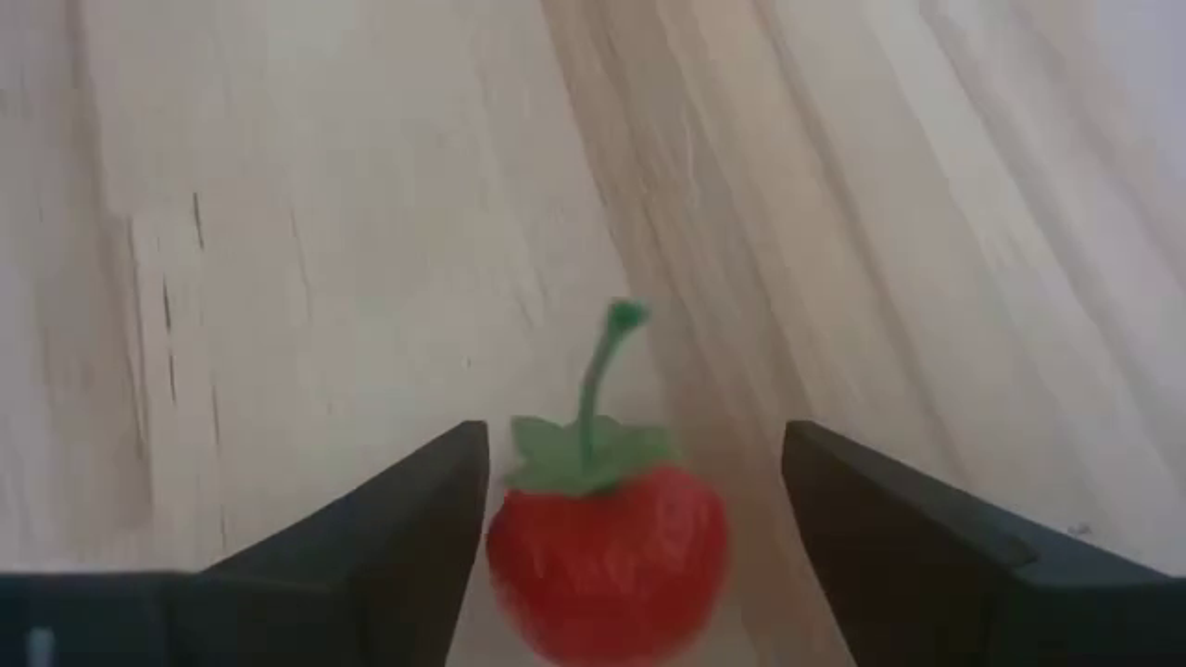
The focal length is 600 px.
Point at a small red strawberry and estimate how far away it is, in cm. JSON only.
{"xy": [603, 545], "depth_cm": 9.0}
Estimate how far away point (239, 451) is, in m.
0.131
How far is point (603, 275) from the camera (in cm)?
13.6
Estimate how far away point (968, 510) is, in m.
0.070
